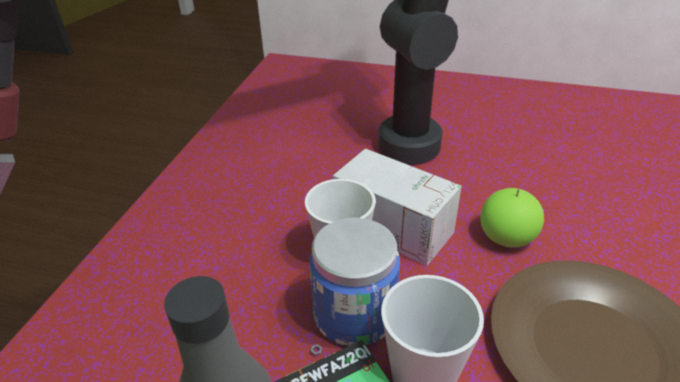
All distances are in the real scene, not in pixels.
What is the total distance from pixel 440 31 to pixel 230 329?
0.474 m

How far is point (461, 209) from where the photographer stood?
66.5 centimetres

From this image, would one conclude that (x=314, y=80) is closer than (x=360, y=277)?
No

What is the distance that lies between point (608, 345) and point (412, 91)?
369mm

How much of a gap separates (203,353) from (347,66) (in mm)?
788

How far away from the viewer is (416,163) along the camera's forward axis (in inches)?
28.96

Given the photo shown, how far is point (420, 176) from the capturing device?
599 millimetres

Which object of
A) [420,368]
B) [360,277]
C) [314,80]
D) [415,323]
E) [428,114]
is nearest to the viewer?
[420,368]

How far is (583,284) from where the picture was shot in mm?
552

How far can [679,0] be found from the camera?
79.4 cm

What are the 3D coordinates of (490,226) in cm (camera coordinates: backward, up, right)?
(-58.7, -3.9, 16.8)

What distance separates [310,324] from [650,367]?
31.9 cm

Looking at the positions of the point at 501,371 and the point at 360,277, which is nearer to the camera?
the point at 360,277

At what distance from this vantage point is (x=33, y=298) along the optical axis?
5.066ft

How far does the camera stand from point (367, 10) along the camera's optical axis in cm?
93.5

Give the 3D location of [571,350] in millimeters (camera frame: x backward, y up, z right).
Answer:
(-498, -151, 219)

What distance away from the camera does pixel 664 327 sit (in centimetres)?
50.9
